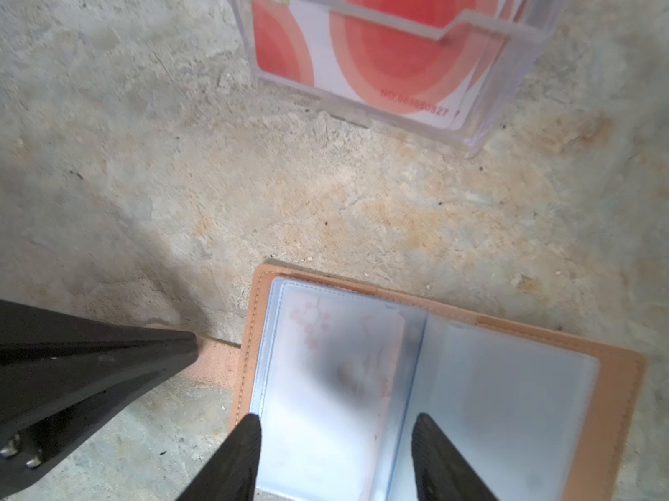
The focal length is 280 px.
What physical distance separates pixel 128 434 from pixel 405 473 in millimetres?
150

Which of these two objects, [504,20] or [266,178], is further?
[266,178]

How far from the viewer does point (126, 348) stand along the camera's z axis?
4.28 inches

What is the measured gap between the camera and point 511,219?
0.123 metres

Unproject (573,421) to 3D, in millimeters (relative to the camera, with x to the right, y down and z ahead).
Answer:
(93, 62, 107)

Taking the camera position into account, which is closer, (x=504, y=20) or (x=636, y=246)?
(x=504, y=20)

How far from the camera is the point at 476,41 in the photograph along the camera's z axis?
0.300 feet

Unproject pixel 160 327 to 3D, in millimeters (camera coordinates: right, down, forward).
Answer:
(-93, 39, 149)

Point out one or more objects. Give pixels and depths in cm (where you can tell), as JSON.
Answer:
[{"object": "faint pink-patterned card", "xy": [334, 347], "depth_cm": 12.7}, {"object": "red-and-white card", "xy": [379, 51], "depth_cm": 10.5}, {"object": "tan card holder", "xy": [621, 390], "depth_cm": 10.9}, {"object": "clear box", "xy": [478, 135]}]

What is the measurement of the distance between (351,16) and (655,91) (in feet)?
0.405

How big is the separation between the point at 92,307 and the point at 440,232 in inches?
7.44

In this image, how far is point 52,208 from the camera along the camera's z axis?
16.0 cm

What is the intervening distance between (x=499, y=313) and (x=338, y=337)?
0.073m

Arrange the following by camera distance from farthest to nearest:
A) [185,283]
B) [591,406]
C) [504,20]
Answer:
[185,283] > [591,406] > [504,20]

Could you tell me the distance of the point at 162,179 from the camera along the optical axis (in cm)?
14.9

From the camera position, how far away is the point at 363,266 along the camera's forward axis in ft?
0.437

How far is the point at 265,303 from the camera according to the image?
136mm

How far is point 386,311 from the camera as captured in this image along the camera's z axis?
0.408ft
